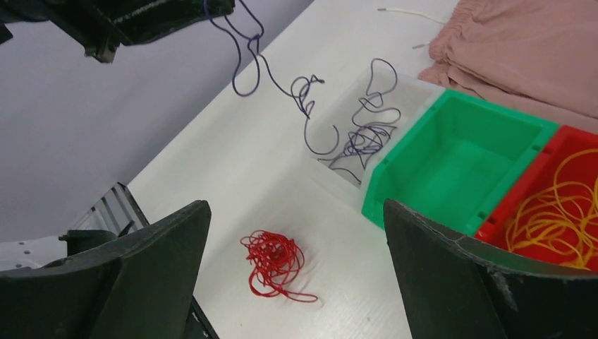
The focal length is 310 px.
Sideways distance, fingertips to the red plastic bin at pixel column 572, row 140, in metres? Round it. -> 0.26 metres to the right.
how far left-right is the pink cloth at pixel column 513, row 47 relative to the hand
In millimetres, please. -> 288 millimetres to the right.
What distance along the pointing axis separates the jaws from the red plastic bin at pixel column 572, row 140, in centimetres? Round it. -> Around 12 centimetres.
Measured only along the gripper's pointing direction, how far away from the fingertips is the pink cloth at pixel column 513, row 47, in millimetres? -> Around 298 millimetres.
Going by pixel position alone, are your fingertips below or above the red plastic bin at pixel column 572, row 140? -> Below.
